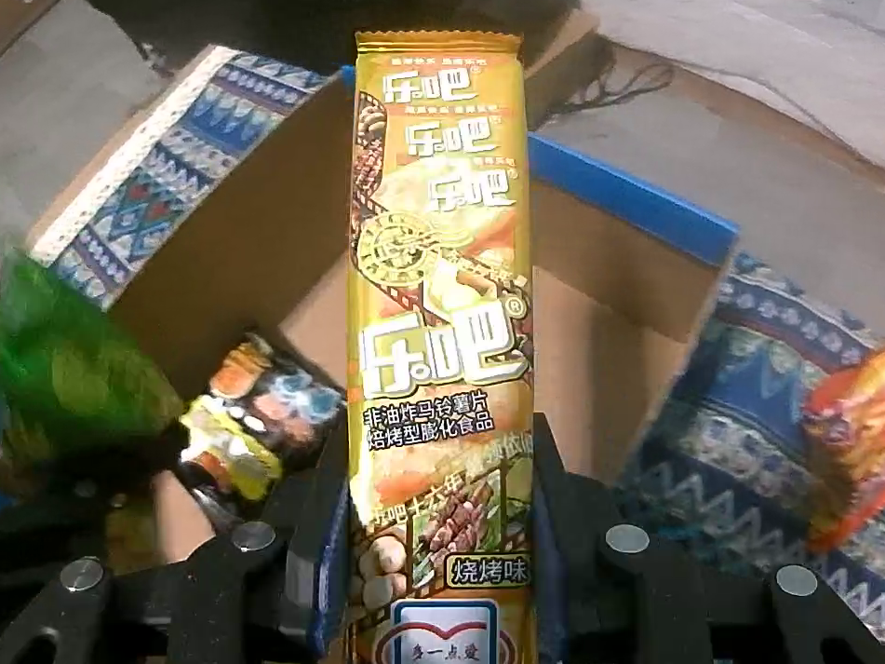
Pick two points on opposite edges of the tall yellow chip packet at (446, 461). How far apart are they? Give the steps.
Actual size ≈ 3.2 cm
Endpoints: (348, 461), (532, 461)
Size in the image = 532 - 348 = 184 px
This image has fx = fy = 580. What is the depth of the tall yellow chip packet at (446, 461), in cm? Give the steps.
Distance from the camera = focal length * actual size / size in the image = 580 * 3.2 / 184 = 10.1 cm
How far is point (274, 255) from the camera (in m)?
0.321
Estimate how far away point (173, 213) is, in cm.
43.0
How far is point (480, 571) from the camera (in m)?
0.090
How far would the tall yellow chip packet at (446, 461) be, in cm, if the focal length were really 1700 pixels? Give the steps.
Distance from the camera = focal length * actual size / size in the image = 1700 * 3.2 / 184 = 29.6 cm
